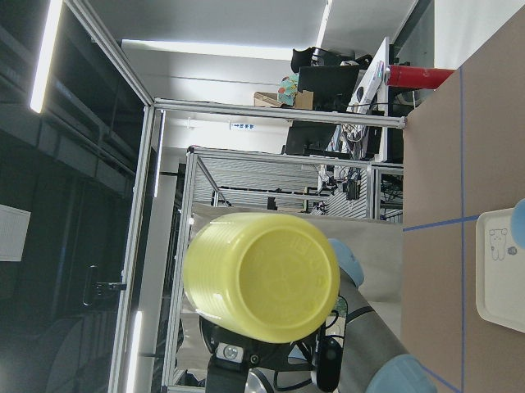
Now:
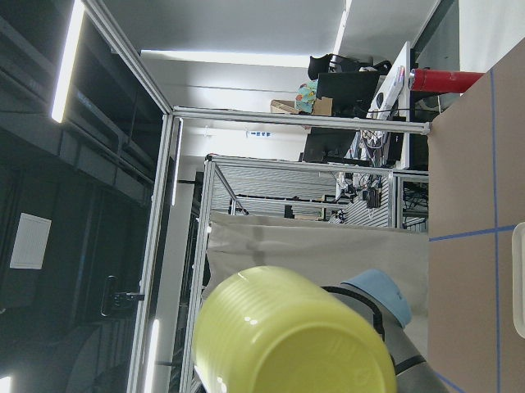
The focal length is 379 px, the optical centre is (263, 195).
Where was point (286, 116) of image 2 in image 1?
[268, 109]
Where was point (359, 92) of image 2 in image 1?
[340, 85]
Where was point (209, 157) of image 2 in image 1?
[191, 149]
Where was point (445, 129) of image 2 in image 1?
[419, 123]
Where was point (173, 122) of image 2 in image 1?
[154, 114]
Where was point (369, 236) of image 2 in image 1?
[348, 226]
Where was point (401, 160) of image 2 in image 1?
[379, 153]
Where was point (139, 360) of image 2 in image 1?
[122, 348]
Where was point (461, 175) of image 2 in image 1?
[432, 168]
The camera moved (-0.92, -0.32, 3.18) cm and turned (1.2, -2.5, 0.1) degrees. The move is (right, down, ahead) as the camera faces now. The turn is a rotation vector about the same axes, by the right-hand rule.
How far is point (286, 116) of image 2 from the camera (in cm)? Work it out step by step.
Same point in image 1: (268, 109)
Lens distortion: small
With the camera's turn undone = (268, 109) rotated by (-1.2, 2.5, -0.1) degrees = (284, 117)
Shift in x = 284 - 286 = -2 px, too small to triangulate
Depth by eye: about 131.6 cm
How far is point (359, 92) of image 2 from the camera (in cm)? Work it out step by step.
Same point in image 1: (340, 85)
Lens distortion: small
With the camera's turn undone = (340, 85) rotated by (-1.2, 2.5, -0.1) degrees = (357, 92)
Shift in x = 357 - 359 = -2 px, too small to triangulate
Depth by eye: about 207.8 cm
